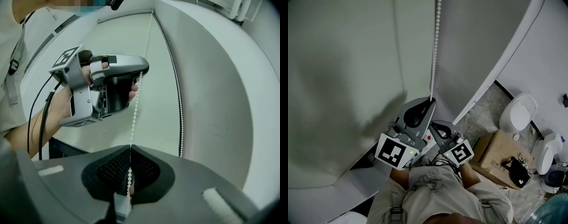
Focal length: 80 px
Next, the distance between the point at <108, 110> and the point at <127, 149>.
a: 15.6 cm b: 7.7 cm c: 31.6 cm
b
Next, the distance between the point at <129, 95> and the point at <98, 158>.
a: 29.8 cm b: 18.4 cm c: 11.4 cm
c
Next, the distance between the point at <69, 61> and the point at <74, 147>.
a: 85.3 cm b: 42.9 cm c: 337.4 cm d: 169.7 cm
b
